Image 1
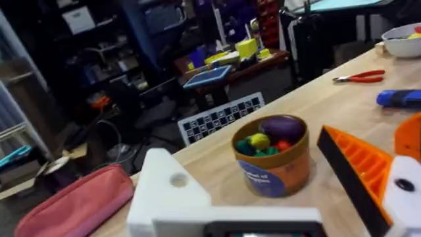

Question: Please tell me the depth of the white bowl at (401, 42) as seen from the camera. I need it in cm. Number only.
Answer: 68

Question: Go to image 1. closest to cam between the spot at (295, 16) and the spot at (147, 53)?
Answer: spot at (295, 16)

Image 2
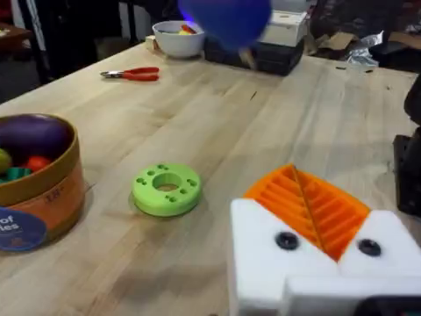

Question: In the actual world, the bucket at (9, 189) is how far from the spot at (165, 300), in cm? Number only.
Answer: 17

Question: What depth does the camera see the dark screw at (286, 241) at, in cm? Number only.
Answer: 11

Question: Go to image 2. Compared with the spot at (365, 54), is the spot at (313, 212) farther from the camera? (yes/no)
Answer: No.

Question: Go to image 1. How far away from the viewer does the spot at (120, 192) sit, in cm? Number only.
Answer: 55

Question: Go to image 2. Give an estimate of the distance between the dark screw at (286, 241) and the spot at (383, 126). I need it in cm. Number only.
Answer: 57

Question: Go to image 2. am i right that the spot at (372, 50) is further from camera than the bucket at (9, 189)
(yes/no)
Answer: Yes.

